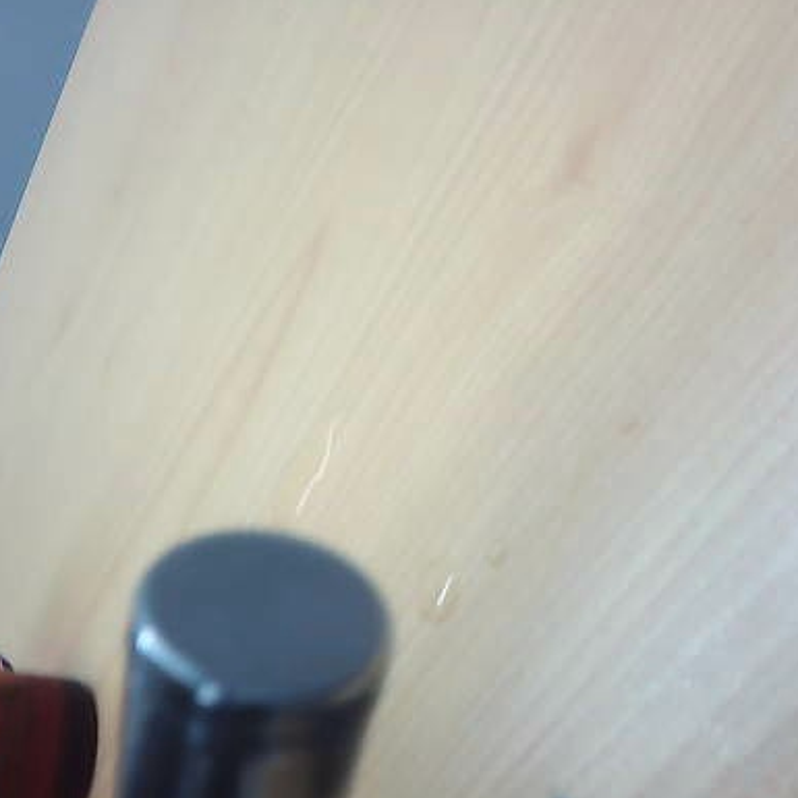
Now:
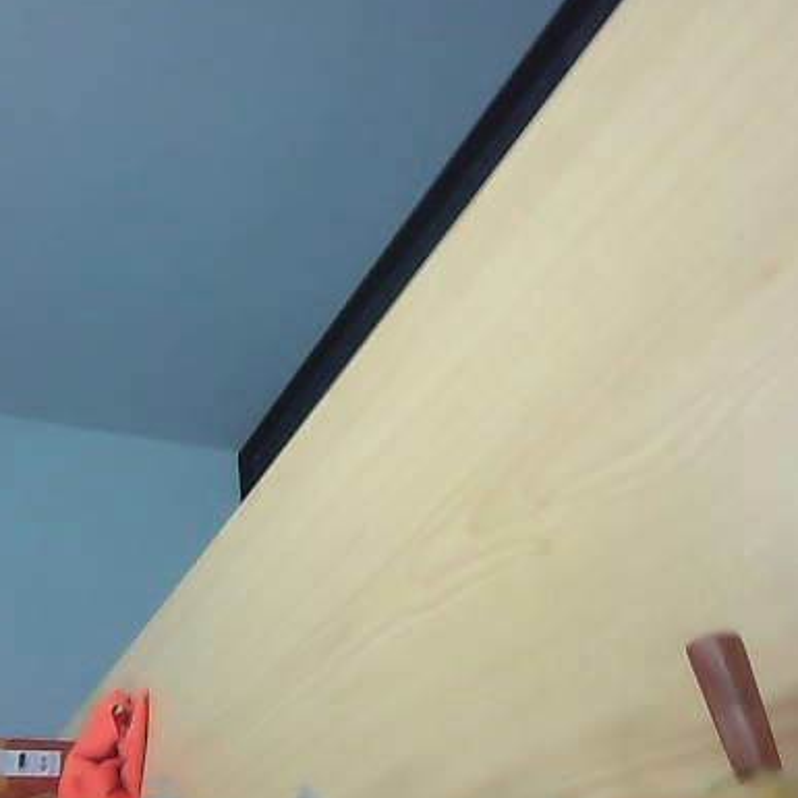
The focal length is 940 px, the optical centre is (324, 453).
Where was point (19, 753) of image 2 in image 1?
out of view
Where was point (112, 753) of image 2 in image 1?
out of view
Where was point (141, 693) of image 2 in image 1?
out of view
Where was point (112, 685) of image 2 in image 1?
out of view
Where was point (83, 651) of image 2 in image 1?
out of view
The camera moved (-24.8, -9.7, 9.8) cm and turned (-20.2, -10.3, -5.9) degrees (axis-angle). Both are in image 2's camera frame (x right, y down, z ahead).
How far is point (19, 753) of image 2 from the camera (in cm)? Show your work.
Match in image 1: out of view, so can't triangulate
Estimated depth ≈ 108.4 cm
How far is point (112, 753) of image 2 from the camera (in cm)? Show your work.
Match in image 1: out of view, so can't triangulate
Estimated depth ≈ 103.2 cm
